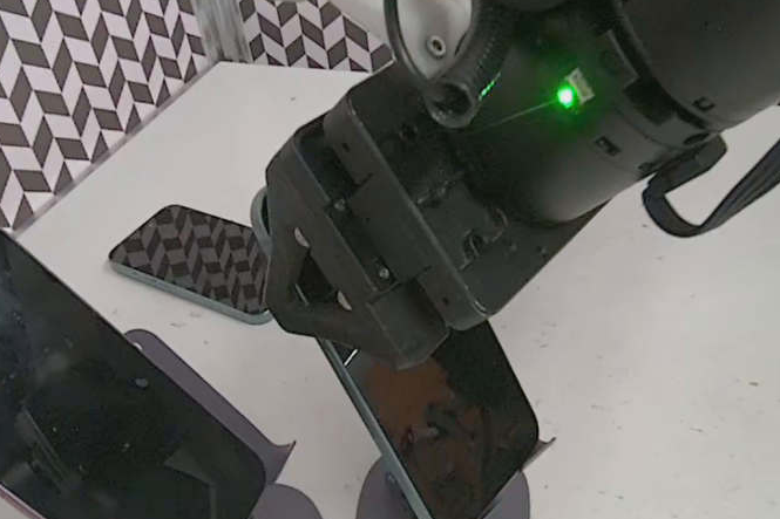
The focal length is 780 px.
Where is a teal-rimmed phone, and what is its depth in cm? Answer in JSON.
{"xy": [450, 435], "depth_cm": 32.0}
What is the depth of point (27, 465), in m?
0.28
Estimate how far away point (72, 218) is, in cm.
61.7
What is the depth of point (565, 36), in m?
0.17
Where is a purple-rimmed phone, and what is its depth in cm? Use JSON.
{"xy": [52, 418], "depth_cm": 28.7}
